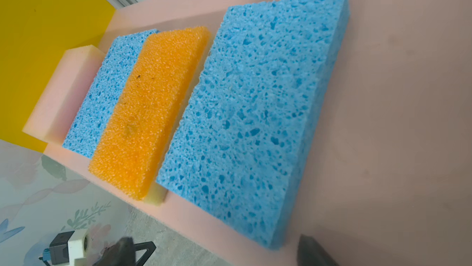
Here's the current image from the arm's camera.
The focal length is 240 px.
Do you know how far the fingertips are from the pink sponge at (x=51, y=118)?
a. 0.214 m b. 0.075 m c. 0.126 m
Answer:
a
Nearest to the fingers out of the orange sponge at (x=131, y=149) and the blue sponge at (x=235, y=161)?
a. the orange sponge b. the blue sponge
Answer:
b
